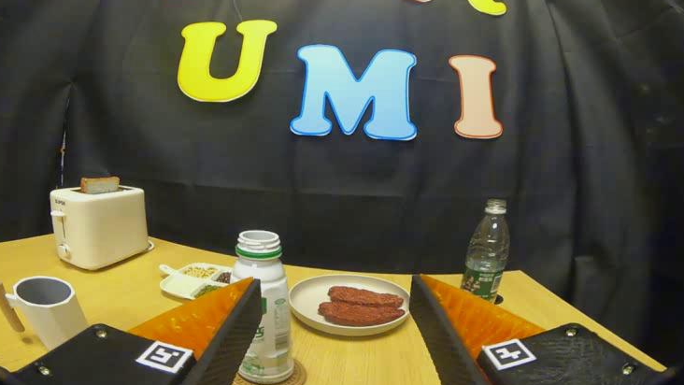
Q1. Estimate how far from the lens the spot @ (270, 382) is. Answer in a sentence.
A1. The z-distance from the camera to the spot @ (270, 382) is 25.8 cm.

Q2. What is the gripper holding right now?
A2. Nothing that can be seen.

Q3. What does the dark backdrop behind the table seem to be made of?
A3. Fabric.

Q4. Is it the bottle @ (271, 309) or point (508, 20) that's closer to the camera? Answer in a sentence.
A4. When the bottle @ (271, 309) and point (508, 20) are compared by distance to the camera, the closer is the bottle @ (271, 309).

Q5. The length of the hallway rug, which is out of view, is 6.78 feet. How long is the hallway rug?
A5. 6.78 feet.

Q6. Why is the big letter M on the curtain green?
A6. It isn't green; it's blue.

